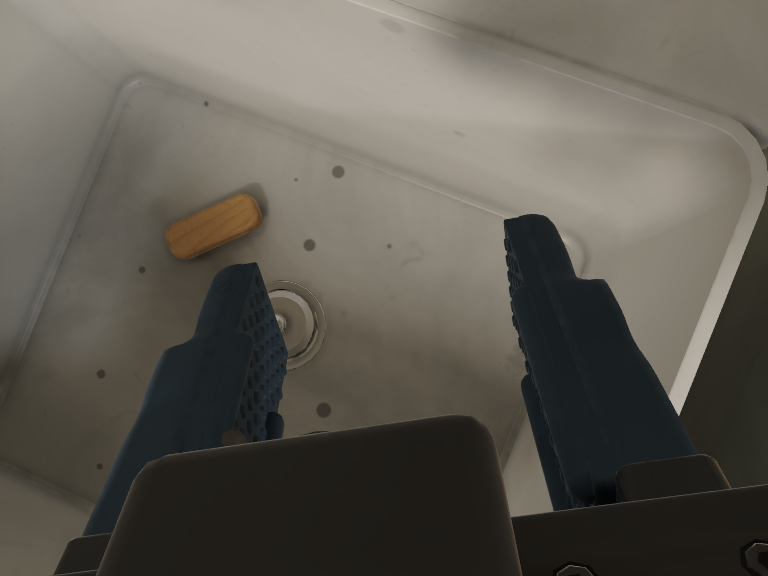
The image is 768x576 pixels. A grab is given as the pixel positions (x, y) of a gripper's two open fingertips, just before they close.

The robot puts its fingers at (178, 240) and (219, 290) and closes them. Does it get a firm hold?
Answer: No

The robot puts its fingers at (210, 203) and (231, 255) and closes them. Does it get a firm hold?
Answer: Yes

